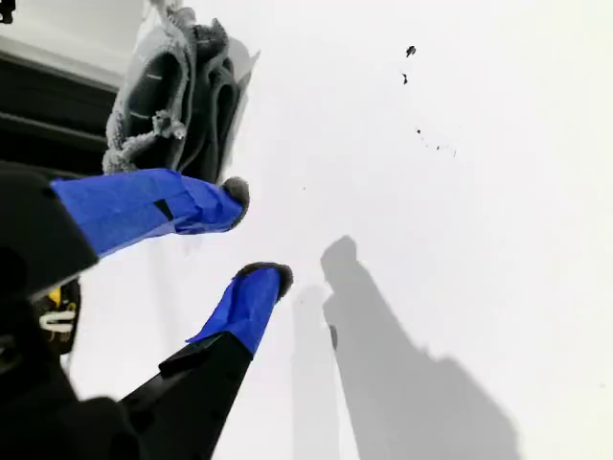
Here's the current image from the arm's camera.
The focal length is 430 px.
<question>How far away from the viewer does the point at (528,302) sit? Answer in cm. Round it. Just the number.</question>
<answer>9</answer>
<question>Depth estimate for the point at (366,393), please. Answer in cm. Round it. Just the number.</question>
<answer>12</answer>
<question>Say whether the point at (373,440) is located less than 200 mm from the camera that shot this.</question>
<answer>yes</answer>
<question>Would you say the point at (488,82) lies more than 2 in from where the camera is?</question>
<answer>yes</answer>
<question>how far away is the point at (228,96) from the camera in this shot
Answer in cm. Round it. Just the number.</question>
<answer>22</answer>
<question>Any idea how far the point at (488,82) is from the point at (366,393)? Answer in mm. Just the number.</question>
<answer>88</answer>
